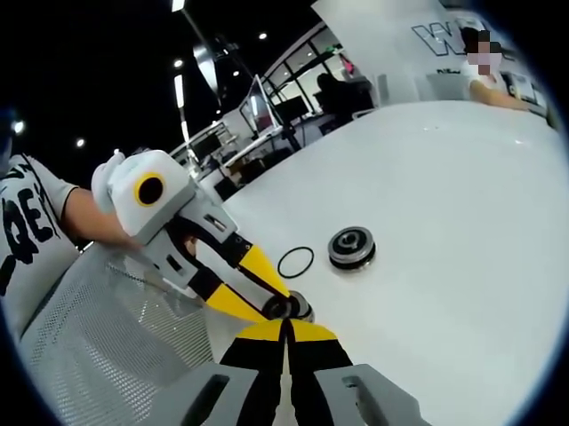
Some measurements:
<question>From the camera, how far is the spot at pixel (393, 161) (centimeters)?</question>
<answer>I'd estimate 27.3 centimeters.</answer>
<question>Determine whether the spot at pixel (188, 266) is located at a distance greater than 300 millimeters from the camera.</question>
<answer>nope</answer>
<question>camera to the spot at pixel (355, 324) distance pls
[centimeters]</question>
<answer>About 11.5 centimeters.</answer>
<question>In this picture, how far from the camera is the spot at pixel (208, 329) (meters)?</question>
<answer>I'd estimate 0.174 meters.</answer>
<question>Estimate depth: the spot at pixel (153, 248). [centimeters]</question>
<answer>Maybe 14.0 centimeters.</answer>
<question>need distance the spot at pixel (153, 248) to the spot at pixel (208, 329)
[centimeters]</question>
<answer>Close to 10.7 centimeters.</answer>
